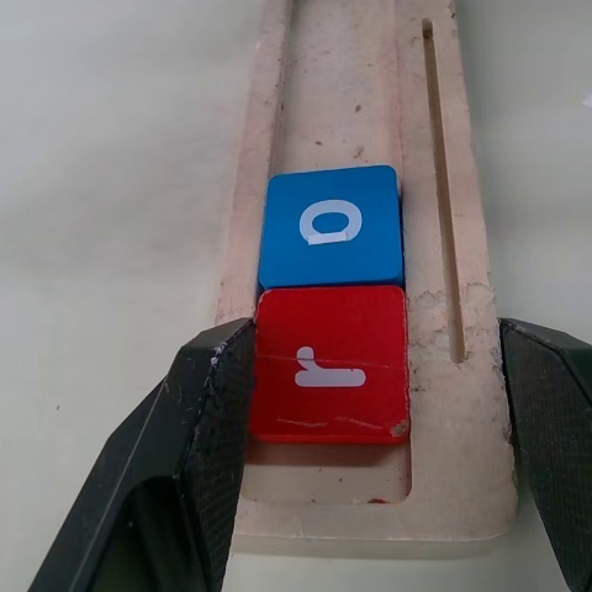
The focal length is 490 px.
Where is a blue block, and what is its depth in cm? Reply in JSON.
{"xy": [331, 233], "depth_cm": 10.5}
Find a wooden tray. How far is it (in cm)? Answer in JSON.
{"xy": [359, 83], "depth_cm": 13.1}
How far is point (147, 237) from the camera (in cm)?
12.1
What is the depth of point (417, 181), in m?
0.11
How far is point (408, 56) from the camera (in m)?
0.13
